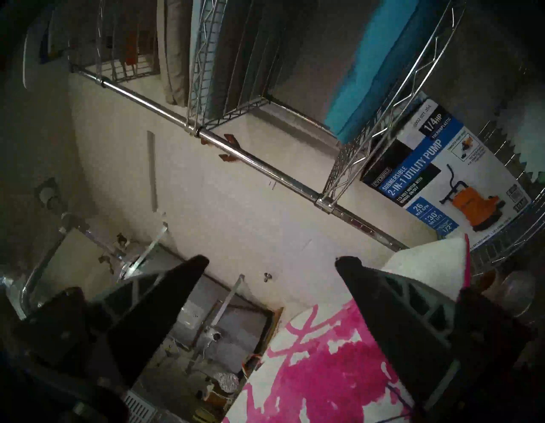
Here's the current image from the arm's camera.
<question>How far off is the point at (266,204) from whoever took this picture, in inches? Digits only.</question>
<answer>48.4</answer>
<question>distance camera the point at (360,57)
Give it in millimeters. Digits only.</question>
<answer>341</answer>
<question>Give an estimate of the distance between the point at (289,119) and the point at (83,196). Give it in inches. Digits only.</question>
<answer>102.0</answer>
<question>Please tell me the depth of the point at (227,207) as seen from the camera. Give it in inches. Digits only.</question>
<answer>55.1</answer>
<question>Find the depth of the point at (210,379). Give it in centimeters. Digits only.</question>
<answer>158.3</answer>
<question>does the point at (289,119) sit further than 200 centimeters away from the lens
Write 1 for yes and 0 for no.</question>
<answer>0</answer>
